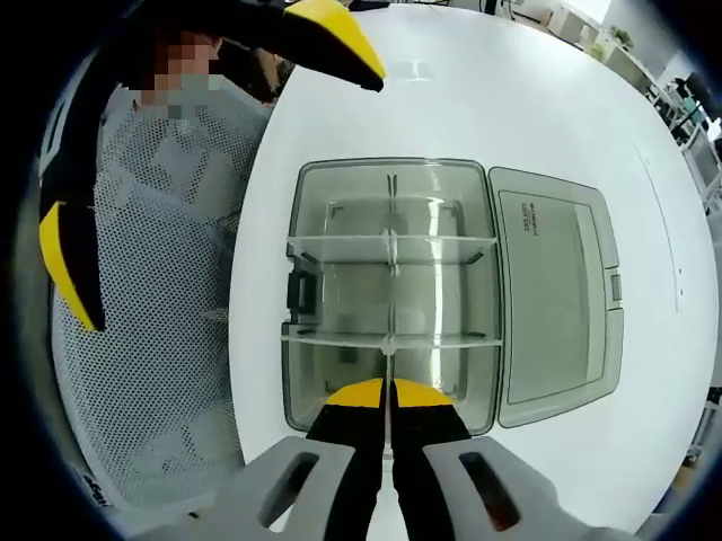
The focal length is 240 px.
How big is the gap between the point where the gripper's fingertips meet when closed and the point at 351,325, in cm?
5.0

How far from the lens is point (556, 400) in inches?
4.34

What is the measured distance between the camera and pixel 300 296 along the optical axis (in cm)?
12.7

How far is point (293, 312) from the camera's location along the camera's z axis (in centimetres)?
12.4

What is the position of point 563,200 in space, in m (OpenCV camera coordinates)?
(0.143, -0.058, 0.137)

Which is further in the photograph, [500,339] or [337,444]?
[500,339]

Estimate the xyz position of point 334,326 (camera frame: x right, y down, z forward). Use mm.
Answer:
(-31, 37, 162)

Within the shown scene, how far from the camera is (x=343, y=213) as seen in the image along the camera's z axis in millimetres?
176

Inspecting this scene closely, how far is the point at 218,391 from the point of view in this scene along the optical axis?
16.6 cm

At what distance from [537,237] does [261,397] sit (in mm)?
243

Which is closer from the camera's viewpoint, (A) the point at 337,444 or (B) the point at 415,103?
(A) the point at 337,444

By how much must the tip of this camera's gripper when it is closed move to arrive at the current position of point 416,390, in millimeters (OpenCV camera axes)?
(5, -5, -35)

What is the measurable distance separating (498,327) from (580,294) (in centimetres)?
10.1

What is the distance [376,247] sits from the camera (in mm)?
135

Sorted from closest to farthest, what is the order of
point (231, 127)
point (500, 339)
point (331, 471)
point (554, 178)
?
point (331, 471)
point (500, 339)
point (554, 178)
point (231, 127)

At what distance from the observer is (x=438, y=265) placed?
0.540 ft

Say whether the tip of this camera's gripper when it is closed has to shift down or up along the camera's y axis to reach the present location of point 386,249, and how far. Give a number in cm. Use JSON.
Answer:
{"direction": "up", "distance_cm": 7.0}

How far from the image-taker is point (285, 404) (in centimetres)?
11.0

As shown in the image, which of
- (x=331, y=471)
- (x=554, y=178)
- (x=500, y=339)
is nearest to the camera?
(x=331, y=471)

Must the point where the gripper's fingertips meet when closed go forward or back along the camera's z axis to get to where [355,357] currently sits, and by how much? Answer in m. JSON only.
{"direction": "forward", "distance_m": 0.029}

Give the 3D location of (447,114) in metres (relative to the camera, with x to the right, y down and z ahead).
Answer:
(0.068, -0.161, 0.192)

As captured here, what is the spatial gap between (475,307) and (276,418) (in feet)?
0.570

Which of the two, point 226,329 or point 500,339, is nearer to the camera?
point 500,339

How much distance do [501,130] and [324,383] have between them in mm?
280

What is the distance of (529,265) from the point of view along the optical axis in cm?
14.0

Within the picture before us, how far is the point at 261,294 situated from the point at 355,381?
9.9 cm

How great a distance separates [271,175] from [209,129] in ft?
0.314
